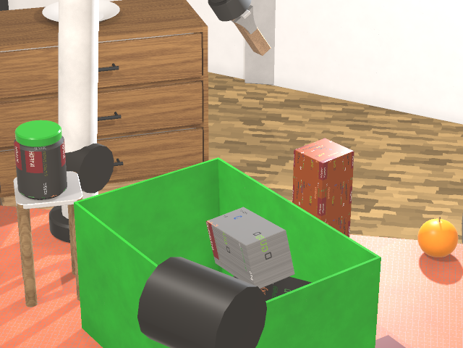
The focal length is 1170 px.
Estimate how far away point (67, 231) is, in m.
2.038
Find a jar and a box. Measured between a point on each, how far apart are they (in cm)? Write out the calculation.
Jar: pixel (40, 159), depth ≈ 176.4 cm
Box: pixel (250, 247), depth ≈ 156.4 cm
Offset in the image plane ≈ 33.5 cm
Depth offset = 176.4 − 156.4 = 20.0 cm
Distance = √(offset in the image plane² + depth offset²) = √(33.5² + 20.0²) = 39.0 cm
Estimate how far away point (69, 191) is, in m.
1.825
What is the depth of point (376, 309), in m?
1.614
